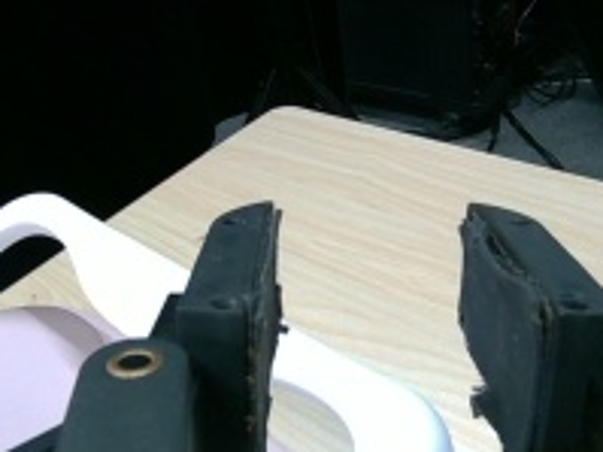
depth of pixel (x=498, y=119)
Tell me briefly.

Roughly 181.8 centimeters from the viewpoint.

Straight-line distance, pixel (x=495, y=83) to pixel (x=319, y=244)? Tell me briefly.

Straight line: 138.0 centimeters.

So how far away from us is pixel (x=219, y=435) in this picture? Tell me briefly.

That's 7.9 centimeters.

Can you measure pixel (x=219, y=435) to pixel (x=359, y=1)? Tell me briefly.

That's roughly 175.2 centimeters.

Which is further into the scene, pixel (x=495, y=83) or pixel (x=601, y=313)? Tell me briefly.

That's pixel (x=495, y=83).

Ranking pixel (x=359, y=1) and pixel (x=319, y=244) by distance from the camera, which comes out farther? Tell me briefly.

Pixel (x=359, y=1) is farther.

How far back from the lens is pixel (x=592, y=304)? Tell me briefly.

I'd estimate 7.4 centimeters.

